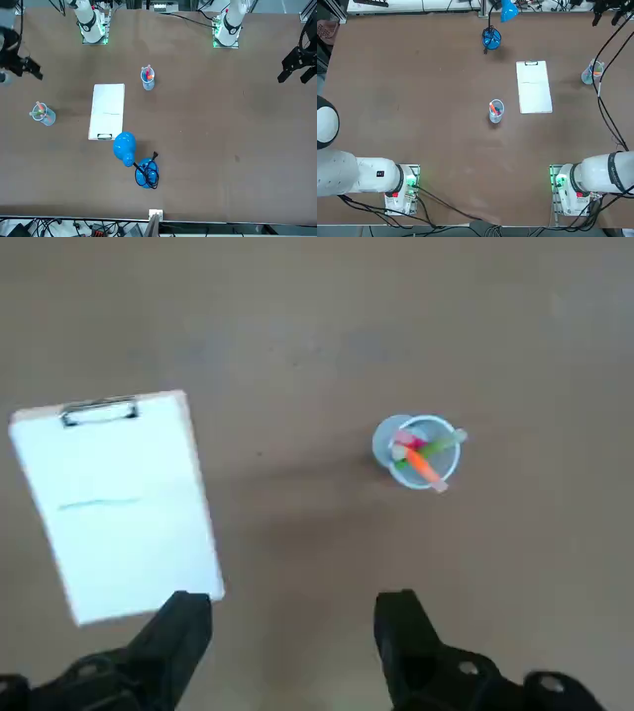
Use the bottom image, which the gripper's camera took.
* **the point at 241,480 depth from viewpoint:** 54.0 centimetres.
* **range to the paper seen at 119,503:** 52.6 centimetres.
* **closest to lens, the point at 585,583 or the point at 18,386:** The point at 18,386.
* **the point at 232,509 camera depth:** 54.7 centimetres.
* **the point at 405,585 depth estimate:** 60.3 centimetres.
